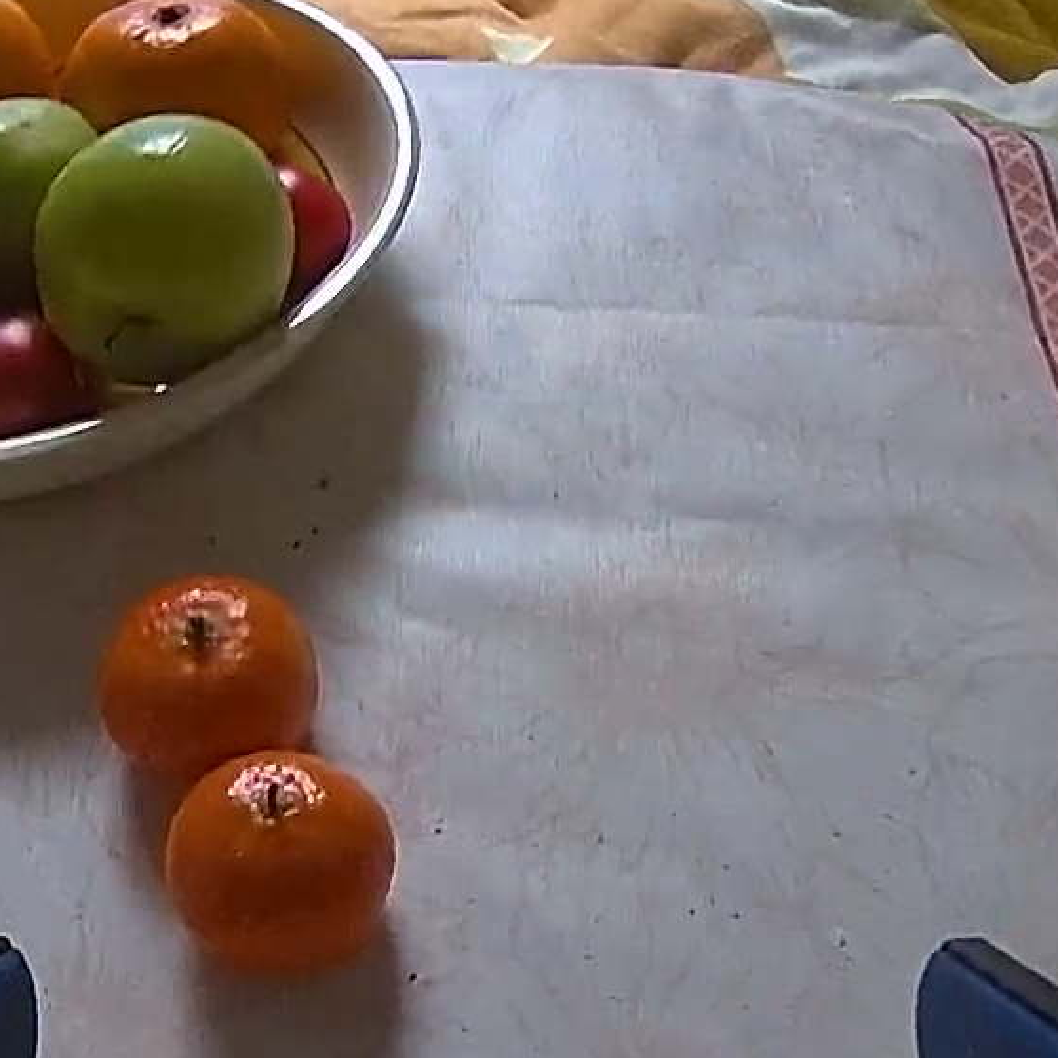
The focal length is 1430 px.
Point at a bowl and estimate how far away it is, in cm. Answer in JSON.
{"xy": [356, 120], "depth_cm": 34.3}
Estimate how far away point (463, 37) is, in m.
0.711
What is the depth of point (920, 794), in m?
0.259
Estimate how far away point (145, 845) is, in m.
0.250
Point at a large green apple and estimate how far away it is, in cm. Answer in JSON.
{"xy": [166, 223], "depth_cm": 26.2}
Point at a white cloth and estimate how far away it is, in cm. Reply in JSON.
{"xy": [706, 568], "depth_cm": 29.0}
